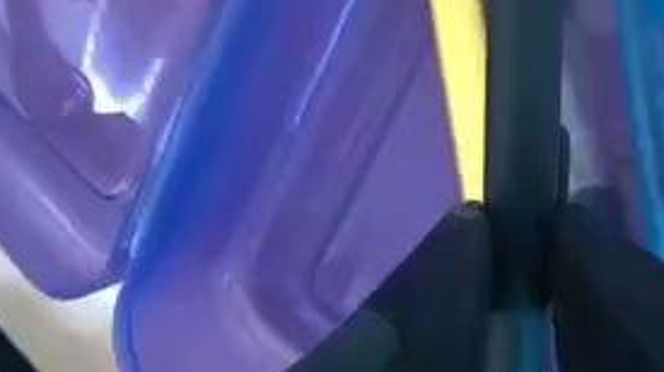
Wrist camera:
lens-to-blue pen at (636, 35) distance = 149 millimetres
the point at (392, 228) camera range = 198 millimetres
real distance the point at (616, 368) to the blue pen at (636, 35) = 94 millimetres
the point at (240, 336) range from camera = 215 millimetres
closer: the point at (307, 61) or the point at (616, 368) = the point at (616, 368)
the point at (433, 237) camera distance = 90 millimetres
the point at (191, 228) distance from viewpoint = 204 millimetres
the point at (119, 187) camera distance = 235 millimetres
